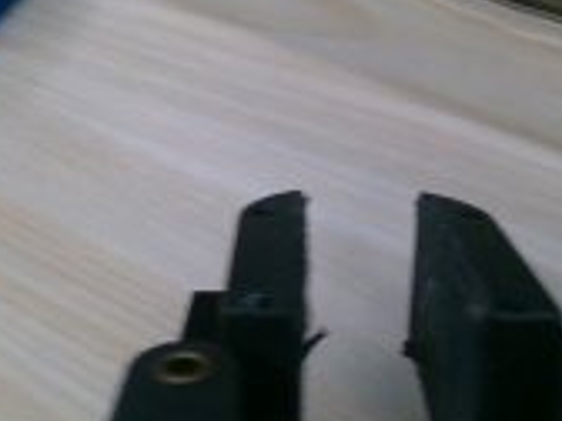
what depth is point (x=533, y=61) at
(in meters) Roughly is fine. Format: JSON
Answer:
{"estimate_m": 0.15}
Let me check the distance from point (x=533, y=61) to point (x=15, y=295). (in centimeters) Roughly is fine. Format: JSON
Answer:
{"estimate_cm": 12}
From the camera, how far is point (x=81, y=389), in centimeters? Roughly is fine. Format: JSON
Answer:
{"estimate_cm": 13}
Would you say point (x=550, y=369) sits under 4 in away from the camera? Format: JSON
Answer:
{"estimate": true}
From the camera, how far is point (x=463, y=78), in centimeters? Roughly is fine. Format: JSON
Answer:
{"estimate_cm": 15}
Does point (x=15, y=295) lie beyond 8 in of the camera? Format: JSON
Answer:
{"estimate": false}
